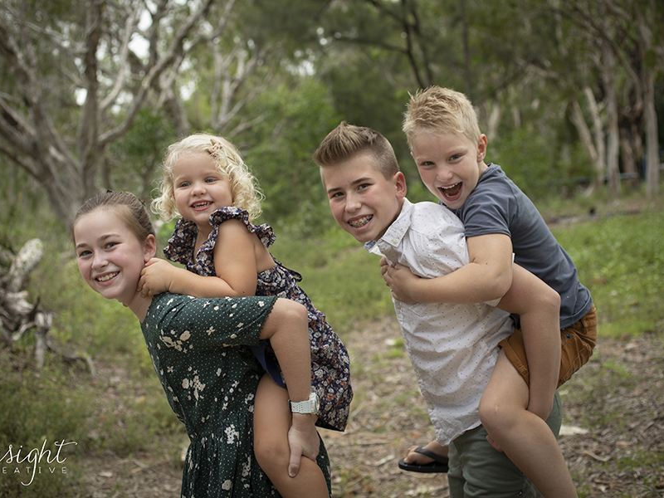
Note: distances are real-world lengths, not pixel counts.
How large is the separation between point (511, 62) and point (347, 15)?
5689 millimetres

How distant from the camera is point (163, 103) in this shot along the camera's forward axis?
13.7 m

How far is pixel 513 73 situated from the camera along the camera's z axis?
19.8 metres

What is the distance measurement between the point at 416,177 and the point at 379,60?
6.14m

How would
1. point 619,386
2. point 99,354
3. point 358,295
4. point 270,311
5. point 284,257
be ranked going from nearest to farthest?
point 270,311
point 619,386
point 99,354
point 358,295
point 284,257

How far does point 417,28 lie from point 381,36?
149 centimetres

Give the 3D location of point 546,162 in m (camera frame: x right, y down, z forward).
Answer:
(6.42, -2.60, 16.42)

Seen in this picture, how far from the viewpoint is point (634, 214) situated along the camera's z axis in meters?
10.6

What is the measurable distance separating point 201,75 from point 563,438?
24.2m

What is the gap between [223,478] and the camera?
1805 mm

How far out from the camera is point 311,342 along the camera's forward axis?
192 cm

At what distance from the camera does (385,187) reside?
204cm

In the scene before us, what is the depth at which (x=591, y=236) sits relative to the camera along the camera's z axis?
844cm

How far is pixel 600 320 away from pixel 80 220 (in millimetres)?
5021

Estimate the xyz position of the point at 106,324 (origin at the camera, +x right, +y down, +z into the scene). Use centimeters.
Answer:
(-228, 76, 554)

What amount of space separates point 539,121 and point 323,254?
805 inches

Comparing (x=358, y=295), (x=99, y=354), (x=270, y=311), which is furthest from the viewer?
(x=358, y=295)

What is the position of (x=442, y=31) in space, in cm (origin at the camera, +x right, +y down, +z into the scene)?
(388, -760, 1921)

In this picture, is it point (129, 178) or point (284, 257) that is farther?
point (129, 178)

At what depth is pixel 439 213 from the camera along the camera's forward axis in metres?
1.93

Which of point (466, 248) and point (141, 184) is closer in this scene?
point (466, 248)

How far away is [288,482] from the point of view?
70.2 inches
